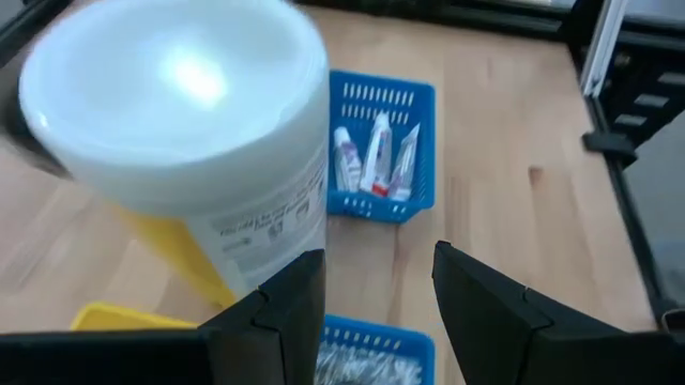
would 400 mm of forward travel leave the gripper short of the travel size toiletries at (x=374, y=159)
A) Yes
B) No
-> B) No
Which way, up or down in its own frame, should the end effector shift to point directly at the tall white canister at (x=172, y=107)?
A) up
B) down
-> A) up
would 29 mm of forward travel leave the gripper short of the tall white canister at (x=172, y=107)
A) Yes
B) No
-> B) No
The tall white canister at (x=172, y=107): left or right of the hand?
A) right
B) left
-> B) left
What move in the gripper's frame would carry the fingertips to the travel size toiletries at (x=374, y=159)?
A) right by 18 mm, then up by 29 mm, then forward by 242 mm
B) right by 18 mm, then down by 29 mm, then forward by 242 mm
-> B) right by 18 mm, then down by 29 mm, then forward by 242 mm
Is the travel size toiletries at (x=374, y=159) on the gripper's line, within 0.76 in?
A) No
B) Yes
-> A) No
